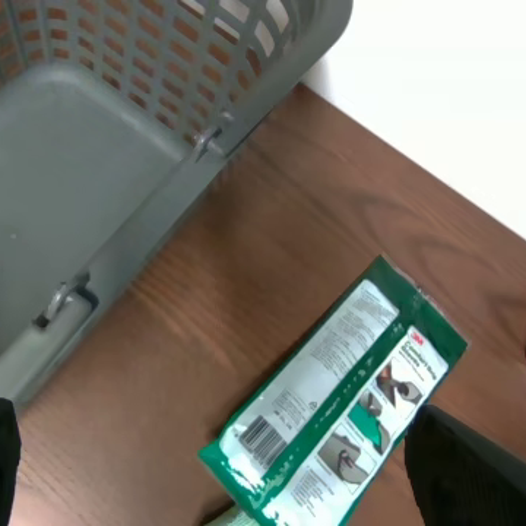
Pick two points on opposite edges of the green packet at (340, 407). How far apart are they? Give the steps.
Real size: about 13.2 cm
Opposite edges: (288, 361), (390, 452)
Apparent size = sqrt((390 - 288)^2 + (452 - 361)^2) = 137 px
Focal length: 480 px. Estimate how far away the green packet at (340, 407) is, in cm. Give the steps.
Depth = focal length * real size / apparent size = 480 * 13.2 / 137 = 46.2 cm
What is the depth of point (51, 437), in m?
0.421
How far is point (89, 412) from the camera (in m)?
0.433
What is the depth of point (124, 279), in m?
0.203
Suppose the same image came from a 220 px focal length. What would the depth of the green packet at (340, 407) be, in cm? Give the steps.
Depth = focal length * real size / apparent size = 220 * 13.2 / 137 = 21.2 cm
